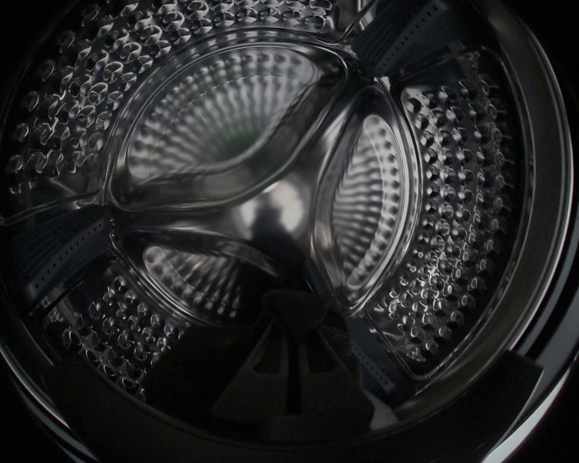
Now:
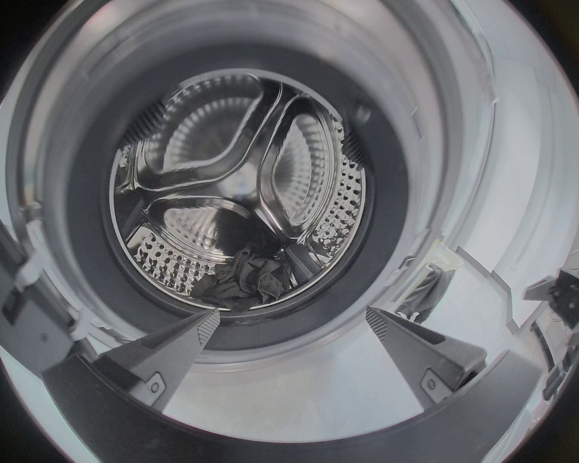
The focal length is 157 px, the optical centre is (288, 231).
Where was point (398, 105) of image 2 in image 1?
moved
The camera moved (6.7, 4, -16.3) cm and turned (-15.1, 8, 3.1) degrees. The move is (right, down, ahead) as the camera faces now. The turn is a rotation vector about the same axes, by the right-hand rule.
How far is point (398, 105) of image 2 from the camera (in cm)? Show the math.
Match in image 1: it moved, so can't triangulate
Estimated depth ≈ 6.6 cm
